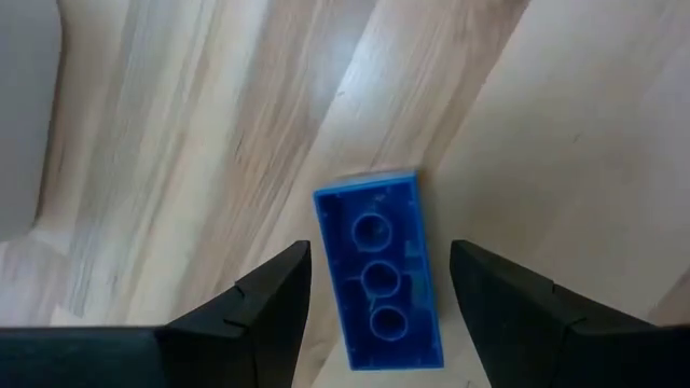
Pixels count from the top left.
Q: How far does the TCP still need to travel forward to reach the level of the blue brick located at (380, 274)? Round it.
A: 1 centimeter
